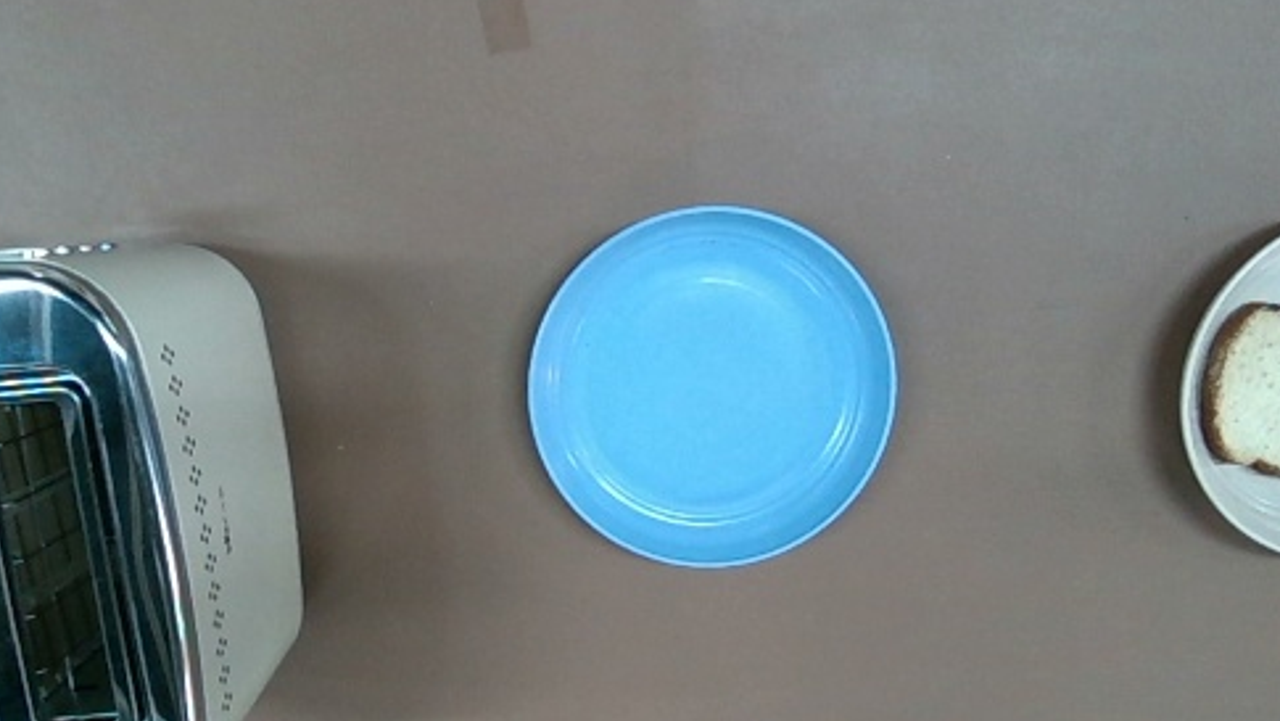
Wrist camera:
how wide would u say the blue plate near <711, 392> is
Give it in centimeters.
19.9 centimeters.
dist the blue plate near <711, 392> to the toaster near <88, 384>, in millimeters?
319 millimeters.
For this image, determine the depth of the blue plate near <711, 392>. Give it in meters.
0.569 meters.
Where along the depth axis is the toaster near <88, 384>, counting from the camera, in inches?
15.6 inches.
